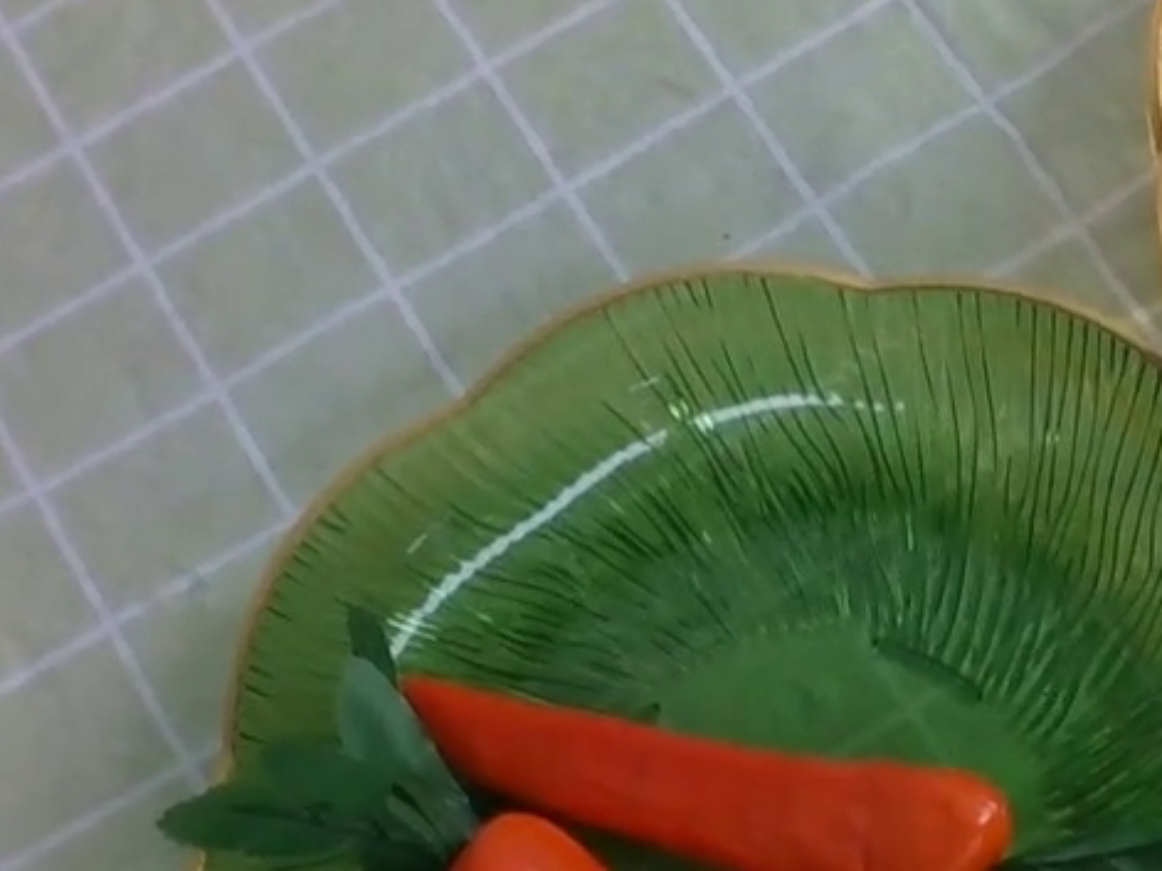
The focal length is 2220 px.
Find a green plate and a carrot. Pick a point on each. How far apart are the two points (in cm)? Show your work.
Green plate: at (820, 514), depth ~ 50.3 cm
Carrot: at (874, 840), depth ~ 44.6 cm
Gap across the image ~ 7.2 cm
Depth gap = 50.3 - 44.6 = 5.7 cm
Total distance = sqrt(gap across the image**2 + depth gap**2) = sqrt(7.2**2 + 5.7**2) = 9.2 cm
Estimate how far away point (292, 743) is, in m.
0.453
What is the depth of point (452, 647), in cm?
48.5
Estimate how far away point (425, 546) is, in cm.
47.8
